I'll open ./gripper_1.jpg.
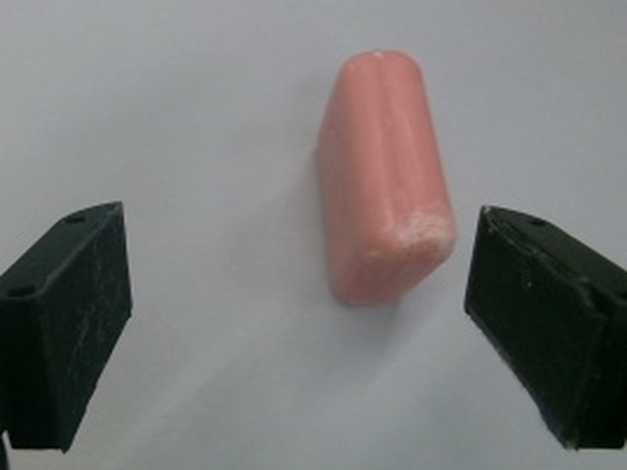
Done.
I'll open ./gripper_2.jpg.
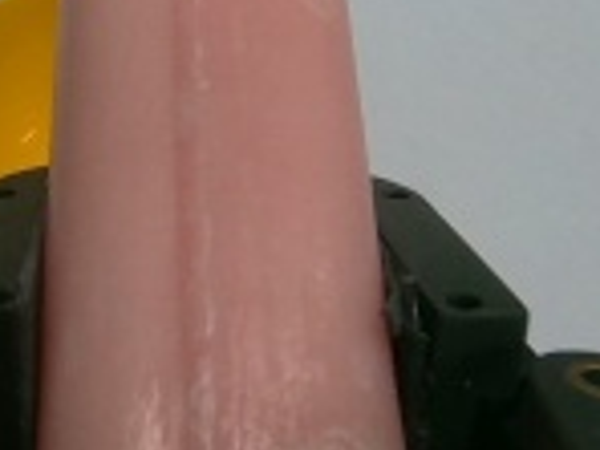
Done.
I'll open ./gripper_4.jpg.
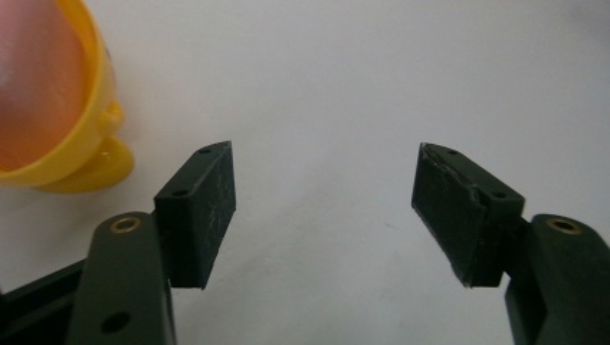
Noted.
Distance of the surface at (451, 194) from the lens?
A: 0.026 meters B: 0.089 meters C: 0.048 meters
B
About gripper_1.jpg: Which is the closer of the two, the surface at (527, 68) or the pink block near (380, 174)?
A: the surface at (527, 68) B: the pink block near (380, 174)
B
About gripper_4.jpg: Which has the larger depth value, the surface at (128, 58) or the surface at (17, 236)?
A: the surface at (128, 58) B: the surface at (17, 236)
A
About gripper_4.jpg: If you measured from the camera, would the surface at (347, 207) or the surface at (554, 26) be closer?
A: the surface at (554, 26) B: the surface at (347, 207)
B
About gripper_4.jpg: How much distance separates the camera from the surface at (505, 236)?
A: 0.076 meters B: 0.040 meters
A
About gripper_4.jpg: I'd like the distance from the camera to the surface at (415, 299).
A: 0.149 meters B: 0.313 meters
A
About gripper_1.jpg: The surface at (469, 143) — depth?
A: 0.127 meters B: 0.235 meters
B
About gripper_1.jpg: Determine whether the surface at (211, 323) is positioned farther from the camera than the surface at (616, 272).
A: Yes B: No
A
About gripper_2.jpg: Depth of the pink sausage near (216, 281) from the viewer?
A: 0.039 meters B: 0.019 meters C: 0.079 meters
C
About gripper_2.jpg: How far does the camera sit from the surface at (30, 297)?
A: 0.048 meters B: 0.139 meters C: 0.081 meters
C
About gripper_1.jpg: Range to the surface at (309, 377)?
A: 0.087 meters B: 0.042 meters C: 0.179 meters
C
